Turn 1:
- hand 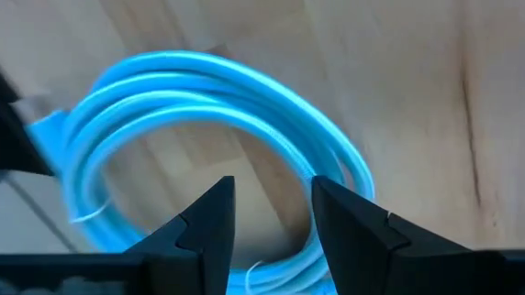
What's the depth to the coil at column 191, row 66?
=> ~11.3 cm
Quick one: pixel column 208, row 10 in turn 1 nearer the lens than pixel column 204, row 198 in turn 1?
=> No
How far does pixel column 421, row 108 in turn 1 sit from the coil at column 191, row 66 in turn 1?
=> ~9.0 cm
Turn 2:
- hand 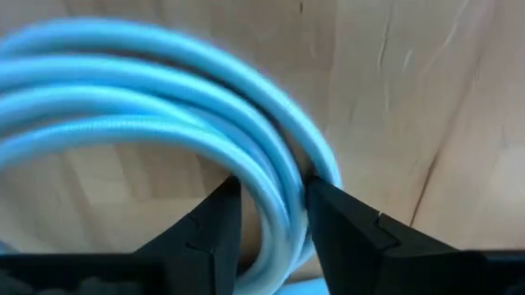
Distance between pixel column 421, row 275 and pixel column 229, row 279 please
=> ~4.6 cm
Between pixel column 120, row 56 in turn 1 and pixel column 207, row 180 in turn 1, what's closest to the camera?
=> Pixel column 120, row 56 in turn 1
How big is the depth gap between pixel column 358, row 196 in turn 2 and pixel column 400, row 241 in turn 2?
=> ~6.2 cm
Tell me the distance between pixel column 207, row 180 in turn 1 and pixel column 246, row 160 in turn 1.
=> ~2.8 cm
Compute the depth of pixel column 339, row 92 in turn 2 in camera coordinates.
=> ~10.1 cm
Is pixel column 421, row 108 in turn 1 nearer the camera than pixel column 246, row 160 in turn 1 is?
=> Yes
